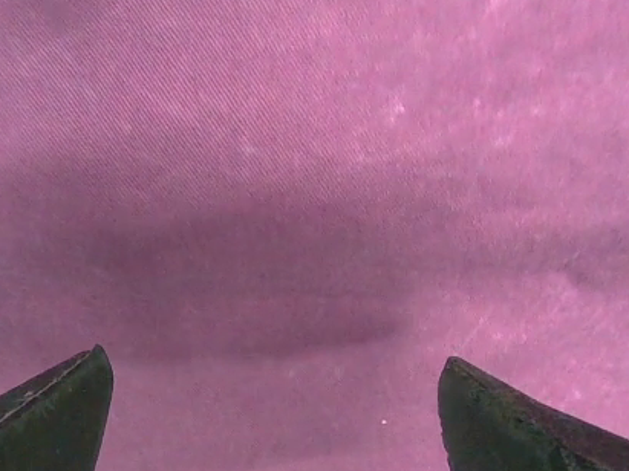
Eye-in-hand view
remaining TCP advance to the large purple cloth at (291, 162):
2.9 centimeters
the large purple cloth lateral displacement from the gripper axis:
0.5 centimeters to the right
